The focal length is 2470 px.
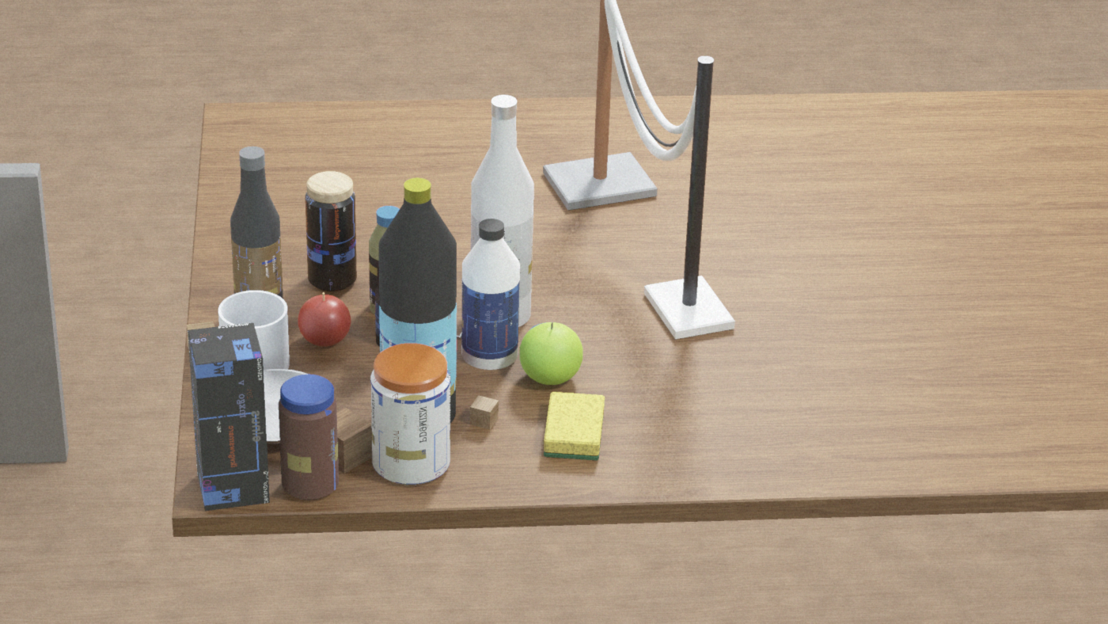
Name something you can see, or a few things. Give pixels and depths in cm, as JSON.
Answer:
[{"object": "jar", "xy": [331, 231], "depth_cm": 306.6}]

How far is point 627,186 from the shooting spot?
3.329 metres

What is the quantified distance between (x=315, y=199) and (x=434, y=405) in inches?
16.79

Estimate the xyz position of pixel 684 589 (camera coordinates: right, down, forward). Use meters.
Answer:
(0.214, 0.453, 4.037)

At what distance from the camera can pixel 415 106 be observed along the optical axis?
3.529m

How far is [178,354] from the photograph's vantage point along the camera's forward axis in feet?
14.959

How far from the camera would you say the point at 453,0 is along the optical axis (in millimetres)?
5802

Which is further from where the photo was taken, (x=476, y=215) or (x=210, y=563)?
(x=210, y=563)

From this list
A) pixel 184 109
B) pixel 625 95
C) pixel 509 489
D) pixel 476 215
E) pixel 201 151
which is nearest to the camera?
pixel 509 489

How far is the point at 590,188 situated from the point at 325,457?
736mm

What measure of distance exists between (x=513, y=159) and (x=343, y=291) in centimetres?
31.8

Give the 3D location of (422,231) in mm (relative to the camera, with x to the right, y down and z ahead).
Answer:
(-146, -89, 2742)

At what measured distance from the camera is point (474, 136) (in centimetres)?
346.1

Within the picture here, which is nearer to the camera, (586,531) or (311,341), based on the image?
(311,341)

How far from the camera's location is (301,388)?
8.900 feet

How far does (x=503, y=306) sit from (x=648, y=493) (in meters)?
0.308

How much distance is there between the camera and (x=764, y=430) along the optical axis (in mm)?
2899

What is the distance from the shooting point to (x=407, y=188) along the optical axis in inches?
107.56
